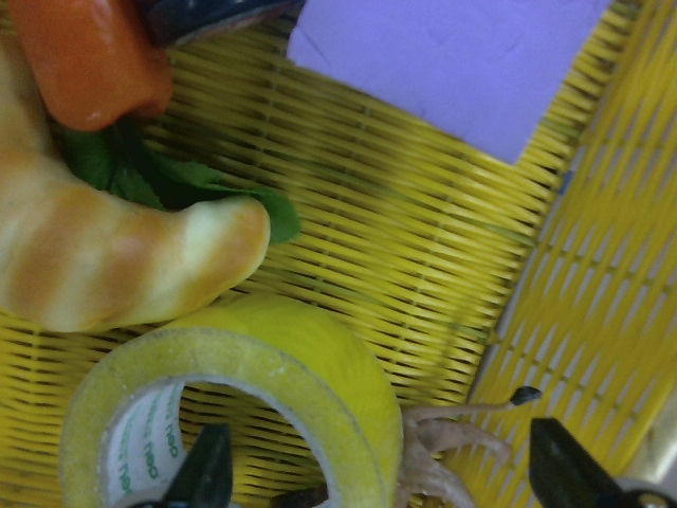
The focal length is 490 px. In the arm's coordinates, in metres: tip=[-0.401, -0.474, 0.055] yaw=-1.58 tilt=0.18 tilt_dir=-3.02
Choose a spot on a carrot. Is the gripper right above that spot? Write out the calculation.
Carrot: at (99, 71)
Spot straight below the gripper: (376, 431)
Offset right in the image ≈ -0.077 m
Offset up in the image ≈ 0.112 m
Image right, in the arm's axes = (cos(yaw), sin(yaw)) = (cos(-1.58), sin(-1.58)) = (-0.009, -1.000)
Image up, in the arm's axes = (-sin(yaw), cos(yaw)) = (1.000, -0.009)
Move = offset right × image right + offset up × image up = -0.077 × (-0.009, -1.000) + 0.112 × (1.000, -0.009) = (0.113, 0.076) m
Goal = tip + move = (-0.401, -0.474) + (0.113, 0.076) = (-0.288, -0.398) m
Length of the move = √(0.113² + 0.076²) = 0.136 m
Lined up (within 0.02 m)? 0.136 ≥ 0.02, so no
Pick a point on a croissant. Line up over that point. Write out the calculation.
Croissant: at (92, 259)
Spot straight below the gripper: (376, 431)
Offset right in the image ≈ -0.087 m
Offset up in the image ≈ 0.058 m
Image right, in the arm's axes = (cos(yaw), sin(yaw)) = (cos(-1.58), sin(-1.58)) = (-0.009, -1.000)
Image up, in the arm's axes = (-sin(yaw), cos(yaw)) = (1.000, -0.009)
Move = offset right × image right + offset up × image up = -0.087 × (-0.009, -1.000) + 0.058 × (1.000, -0.009) = (0.059, 0.086) m
Goal = tip + move = (-0.401, -0.474) + (0.059, 0.086) = (-0.342, -0.388) m
Length of the move = √(0.059² + 0.086²) = 0.104 m
Lined up to begin with (within 0.02 m)? 0.104 ≥ 0.02, so no
